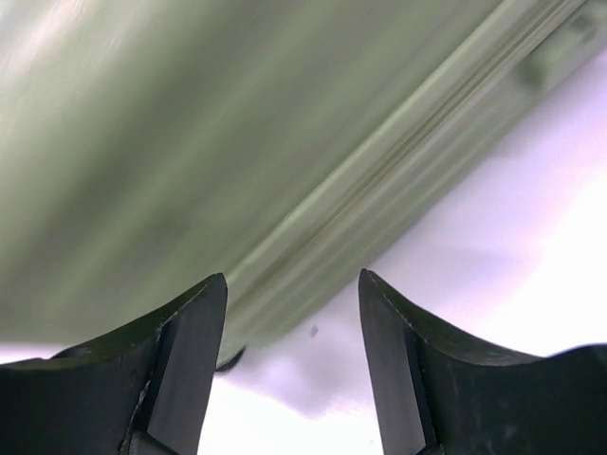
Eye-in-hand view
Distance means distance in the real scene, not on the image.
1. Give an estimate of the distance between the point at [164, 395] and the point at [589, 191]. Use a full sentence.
As the crow flies, the point at [164, 395] to the point at [589, 191] is 27.5 cm.
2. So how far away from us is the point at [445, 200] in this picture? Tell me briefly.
The depth of the point at [445, 200] is 28.0 cm.
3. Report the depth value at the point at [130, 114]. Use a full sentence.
In this image, the depth of the point at [130, 114] is roughly 10.9 cm.
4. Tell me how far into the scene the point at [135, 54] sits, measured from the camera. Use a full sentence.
Measured from the camera, the point at [135, 54] is 10.0 cm away.
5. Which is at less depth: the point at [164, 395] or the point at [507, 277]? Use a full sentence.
Between the point at [164, 395] and the point at [507, 277], the one closer to the camera is the point at [164, 395].
